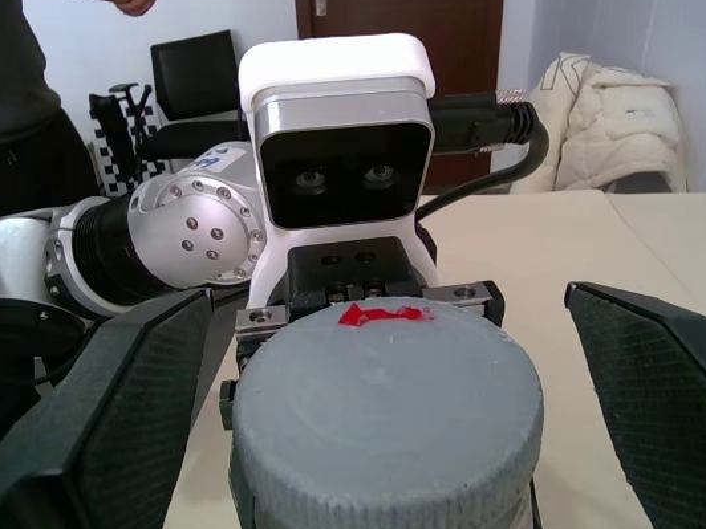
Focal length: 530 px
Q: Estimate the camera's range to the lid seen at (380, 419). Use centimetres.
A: approx. 7.4 centimetres
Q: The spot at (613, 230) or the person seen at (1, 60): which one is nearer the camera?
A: the spot at (613, 230)
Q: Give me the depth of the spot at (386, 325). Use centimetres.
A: approx. 9.6 centimetres
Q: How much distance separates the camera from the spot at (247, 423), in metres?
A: approx. 0.077 metres
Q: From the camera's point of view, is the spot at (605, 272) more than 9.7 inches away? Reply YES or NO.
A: YES
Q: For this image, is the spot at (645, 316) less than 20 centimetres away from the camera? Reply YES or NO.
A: YES
